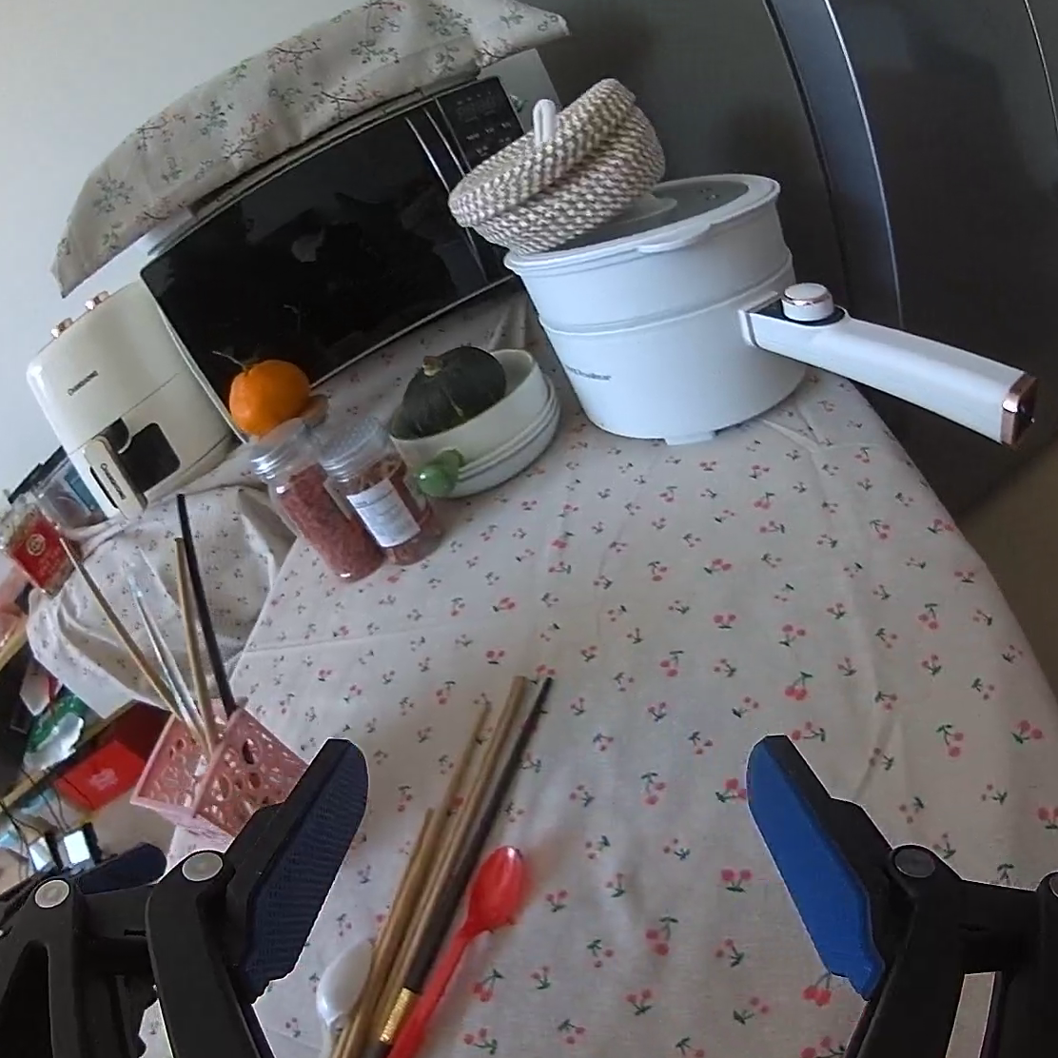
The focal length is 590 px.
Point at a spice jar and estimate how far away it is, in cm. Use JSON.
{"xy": [362, 460], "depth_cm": 42.4}
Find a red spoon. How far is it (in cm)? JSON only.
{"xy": [499, 880], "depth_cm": 26.1}
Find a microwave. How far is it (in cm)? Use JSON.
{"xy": [336, 244], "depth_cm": 51.9}
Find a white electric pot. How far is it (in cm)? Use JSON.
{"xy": [675, 340], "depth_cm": 38.7}
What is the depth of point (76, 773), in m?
0.851
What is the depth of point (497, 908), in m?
0.253
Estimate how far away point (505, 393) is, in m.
0.515
